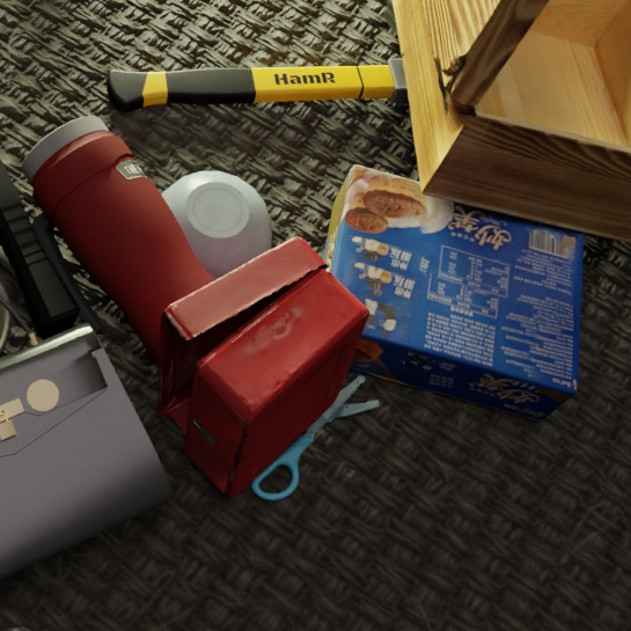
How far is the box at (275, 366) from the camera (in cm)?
75.6
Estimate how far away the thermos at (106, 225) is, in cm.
83.3
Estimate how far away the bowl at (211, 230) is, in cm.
88.6
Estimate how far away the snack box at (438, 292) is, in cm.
87.0
